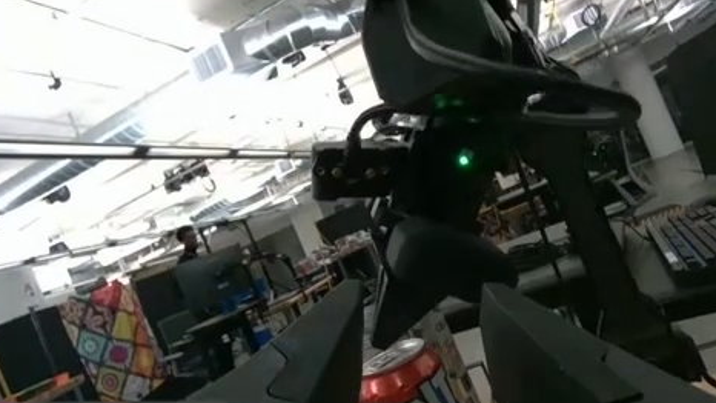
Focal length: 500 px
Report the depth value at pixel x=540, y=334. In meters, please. 0.077
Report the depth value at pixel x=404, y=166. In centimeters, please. 29.4
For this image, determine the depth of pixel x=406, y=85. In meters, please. 0.230
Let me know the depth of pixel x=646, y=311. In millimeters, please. 490
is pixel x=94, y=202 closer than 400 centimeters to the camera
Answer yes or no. No
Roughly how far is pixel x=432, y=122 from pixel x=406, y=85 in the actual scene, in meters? 0.061
